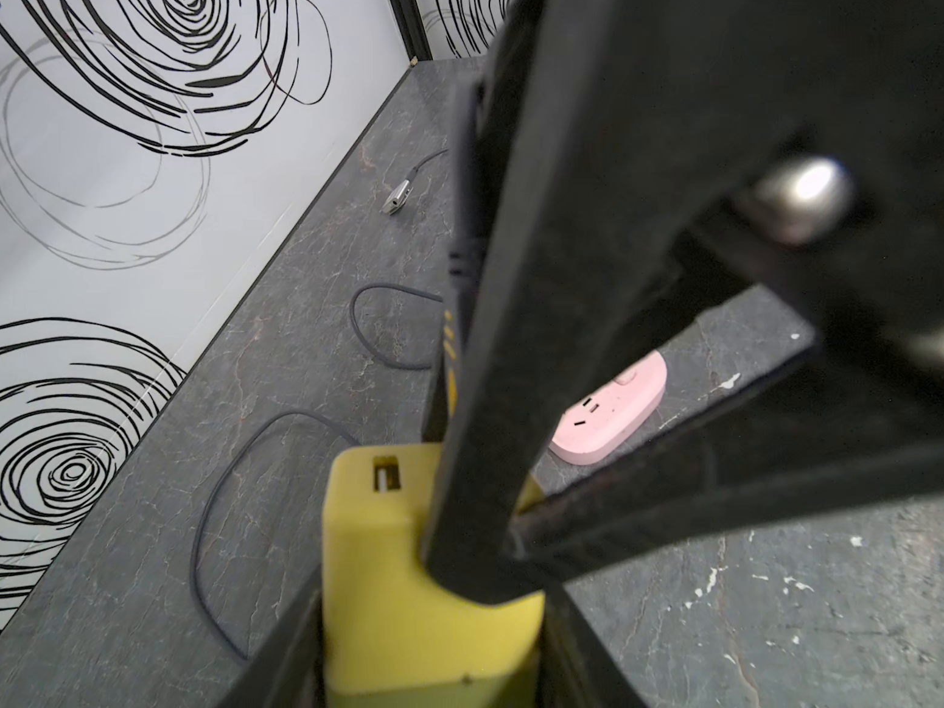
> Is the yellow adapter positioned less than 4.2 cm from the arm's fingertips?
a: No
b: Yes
b
